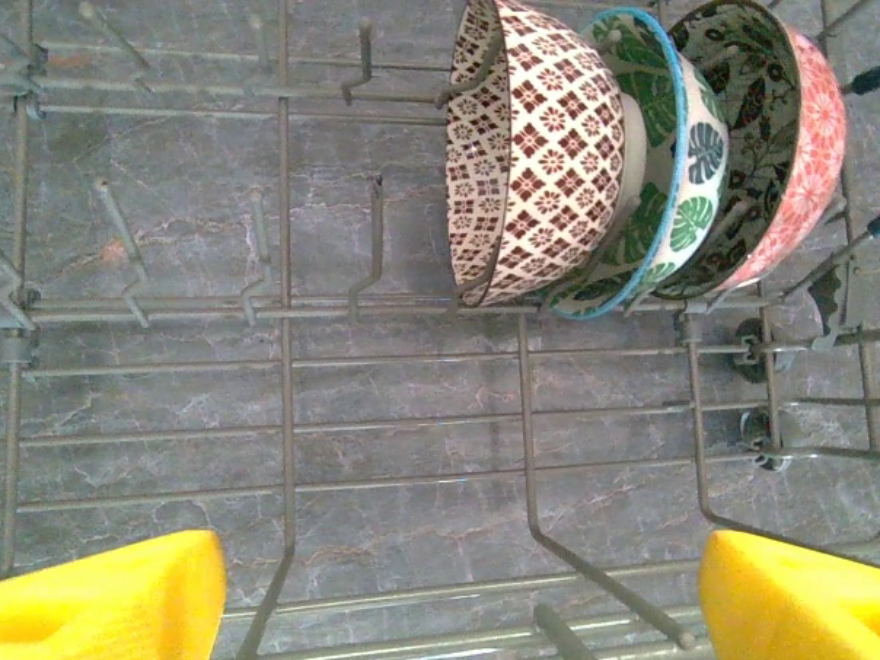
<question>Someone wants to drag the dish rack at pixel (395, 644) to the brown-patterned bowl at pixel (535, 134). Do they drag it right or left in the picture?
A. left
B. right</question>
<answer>B</answer>
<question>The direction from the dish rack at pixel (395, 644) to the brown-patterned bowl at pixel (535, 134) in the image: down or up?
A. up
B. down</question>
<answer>A</answer>
